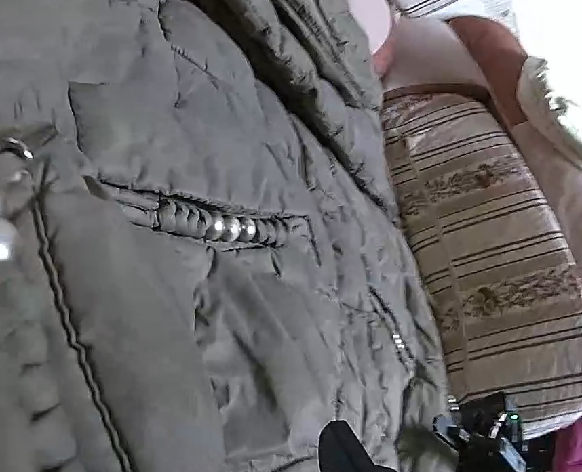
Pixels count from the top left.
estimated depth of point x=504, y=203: 0.771m
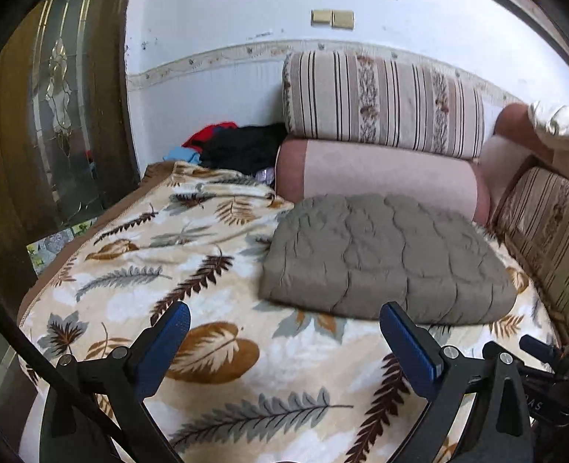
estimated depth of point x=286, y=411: 0.221m
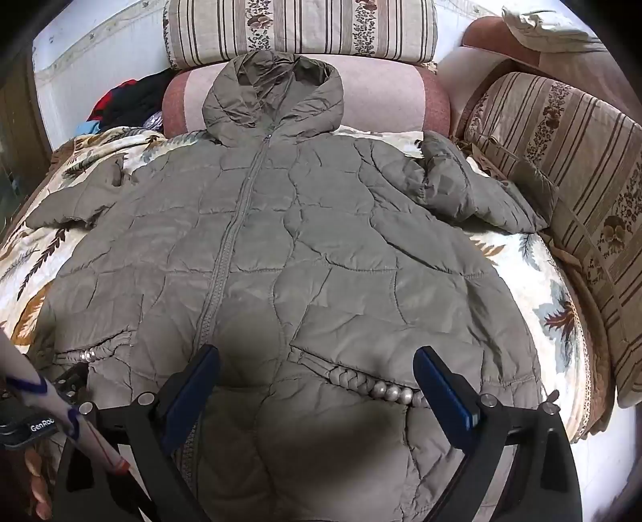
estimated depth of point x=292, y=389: 0.139m
